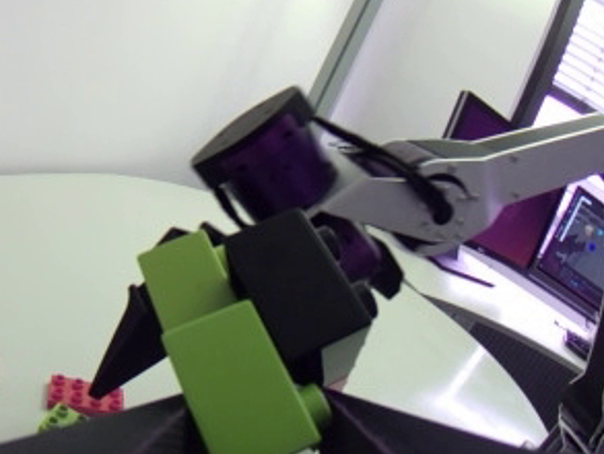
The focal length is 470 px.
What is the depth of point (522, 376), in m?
1.50
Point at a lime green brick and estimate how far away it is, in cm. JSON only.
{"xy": [262, 415], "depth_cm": 8.4}
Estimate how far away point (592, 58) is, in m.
1.65
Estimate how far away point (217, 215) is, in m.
0.95
